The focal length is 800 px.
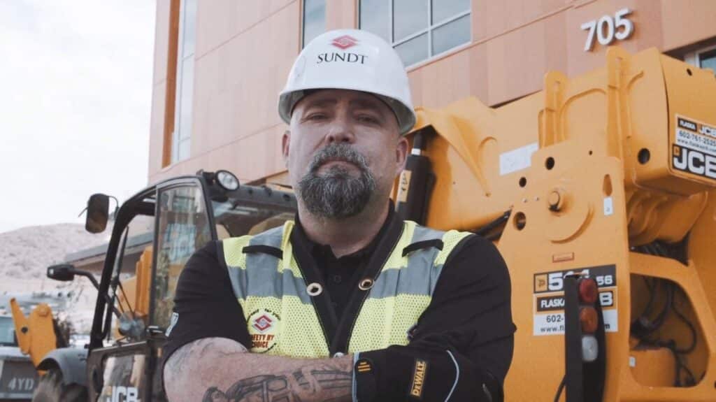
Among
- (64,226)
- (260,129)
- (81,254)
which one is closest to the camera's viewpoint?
(260,129)

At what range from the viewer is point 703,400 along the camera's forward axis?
355 centimetres

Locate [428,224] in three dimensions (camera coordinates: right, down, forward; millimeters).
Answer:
(398, 133, 4492)

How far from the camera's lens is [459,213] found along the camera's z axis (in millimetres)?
4273

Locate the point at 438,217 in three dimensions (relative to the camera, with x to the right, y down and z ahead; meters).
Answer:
(0.44, 0.09, 4.43)

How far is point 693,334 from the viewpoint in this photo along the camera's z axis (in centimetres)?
366

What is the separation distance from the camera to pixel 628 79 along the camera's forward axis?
3.56 m

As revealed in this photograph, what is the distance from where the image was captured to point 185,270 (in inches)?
89.5

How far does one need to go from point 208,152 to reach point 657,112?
12.7 m

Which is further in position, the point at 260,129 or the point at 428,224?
the point at 260,129

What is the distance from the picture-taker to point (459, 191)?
4320 mm

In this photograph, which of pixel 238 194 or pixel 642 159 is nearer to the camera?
pixel 642 159

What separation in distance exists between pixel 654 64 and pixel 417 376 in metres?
2.22

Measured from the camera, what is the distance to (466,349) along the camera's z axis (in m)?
1.97

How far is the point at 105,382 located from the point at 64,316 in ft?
31.7

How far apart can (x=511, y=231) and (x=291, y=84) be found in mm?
1650

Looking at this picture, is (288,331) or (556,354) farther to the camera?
(556,354)

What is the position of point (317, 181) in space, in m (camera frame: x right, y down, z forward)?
(-0.11, -0.05, 2.24)

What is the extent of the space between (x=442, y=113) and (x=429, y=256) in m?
2.45

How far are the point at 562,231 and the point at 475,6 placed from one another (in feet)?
23.1

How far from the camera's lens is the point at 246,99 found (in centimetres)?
1447

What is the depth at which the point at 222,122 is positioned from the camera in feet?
49.5

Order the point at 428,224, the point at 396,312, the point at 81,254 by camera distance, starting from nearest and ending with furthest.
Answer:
the point at 396,312 < the point at 428,224 < the point at 81,254
